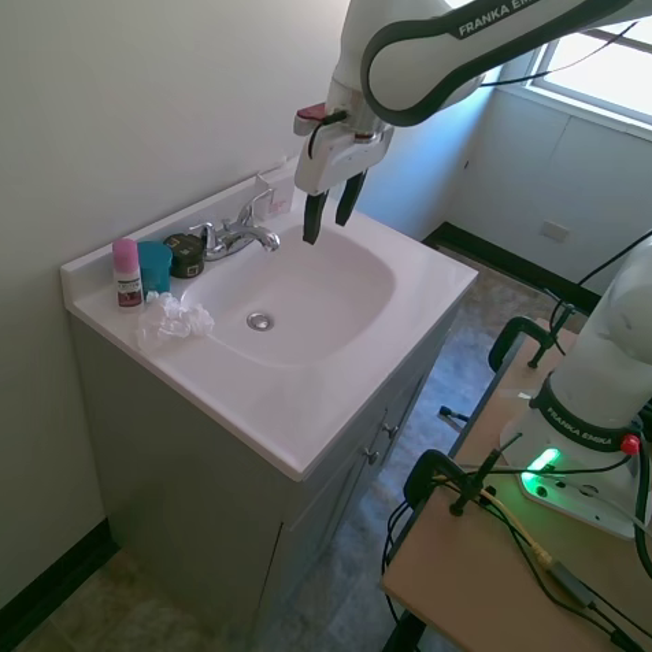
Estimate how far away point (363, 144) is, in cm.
74.1
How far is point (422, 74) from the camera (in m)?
0.525
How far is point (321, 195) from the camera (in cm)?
72.6
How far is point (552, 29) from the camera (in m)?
0.472
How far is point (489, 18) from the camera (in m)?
0.487
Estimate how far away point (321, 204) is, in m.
0.740
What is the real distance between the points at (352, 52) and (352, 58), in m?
0.006
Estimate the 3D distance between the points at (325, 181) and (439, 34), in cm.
22.8
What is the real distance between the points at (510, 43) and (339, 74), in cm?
22.8
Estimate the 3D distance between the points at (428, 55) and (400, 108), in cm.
5.4
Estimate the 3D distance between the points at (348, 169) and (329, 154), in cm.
7.5
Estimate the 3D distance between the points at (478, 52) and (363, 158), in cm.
26.5
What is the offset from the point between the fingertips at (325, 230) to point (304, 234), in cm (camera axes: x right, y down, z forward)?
-3.3, 1.2, -3.4
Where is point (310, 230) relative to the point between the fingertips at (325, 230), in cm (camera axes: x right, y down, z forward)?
-2.6, 0.8, -4.7
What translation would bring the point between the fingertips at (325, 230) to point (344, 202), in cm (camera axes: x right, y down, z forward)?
3.0, -4.5, 0.4
